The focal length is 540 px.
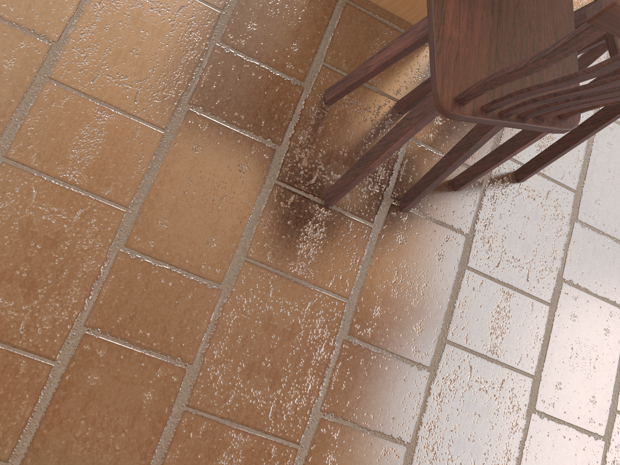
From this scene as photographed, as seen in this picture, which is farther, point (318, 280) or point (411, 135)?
point (318, 280)

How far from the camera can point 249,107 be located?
1.95 metres

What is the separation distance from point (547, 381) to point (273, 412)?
3.62 ft

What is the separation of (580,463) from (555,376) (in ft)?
1.12

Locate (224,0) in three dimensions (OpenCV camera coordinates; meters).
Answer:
(-0.32, -0.86, 1.99)

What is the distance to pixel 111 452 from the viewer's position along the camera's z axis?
5.33ft

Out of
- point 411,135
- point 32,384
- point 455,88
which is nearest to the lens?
point 455,88

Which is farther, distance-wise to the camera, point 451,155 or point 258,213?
point 258,213

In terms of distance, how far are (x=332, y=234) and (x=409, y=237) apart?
312 millimetres

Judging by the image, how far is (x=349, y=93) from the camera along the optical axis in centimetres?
208

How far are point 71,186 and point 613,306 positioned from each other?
7.12 ft

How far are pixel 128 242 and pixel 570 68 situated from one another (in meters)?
1.36

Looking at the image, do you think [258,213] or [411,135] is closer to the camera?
[411,135]

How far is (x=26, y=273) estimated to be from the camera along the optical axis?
1641 millimetres

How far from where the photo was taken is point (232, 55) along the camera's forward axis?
6.43ft

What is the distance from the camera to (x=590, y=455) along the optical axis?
211 centimetres

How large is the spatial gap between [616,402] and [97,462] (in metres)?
1.97

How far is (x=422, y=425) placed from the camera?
6.32 ft

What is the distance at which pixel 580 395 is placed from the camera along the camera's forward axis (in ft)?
7.04

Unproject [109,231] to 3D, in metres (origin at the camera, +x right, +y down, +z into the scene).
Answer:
(-0.65, 0.00, 1.73)

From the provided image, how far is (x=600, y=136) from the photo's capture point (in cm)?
241

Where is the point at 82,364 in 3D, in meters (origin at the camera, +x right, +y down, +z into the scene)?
(-0.70, 0.40, 1.64)

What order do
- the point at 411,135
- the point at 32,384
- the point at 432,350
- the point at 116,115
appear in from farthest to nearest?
the point at 432,350 → the point at 116,115 → the point at 32,384 → the point at 411,135
